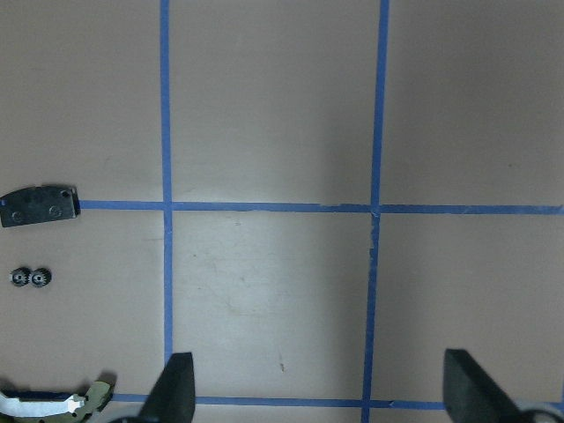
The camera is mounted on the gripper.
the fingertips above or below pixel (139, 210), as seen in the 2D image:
Below
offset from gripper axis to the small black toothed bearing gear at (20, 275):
Left 0.308 m; down 0.044 m
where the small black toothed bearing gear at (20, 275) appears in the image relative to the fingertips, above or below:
Above
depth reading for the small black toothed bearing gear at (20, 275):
0.456 m
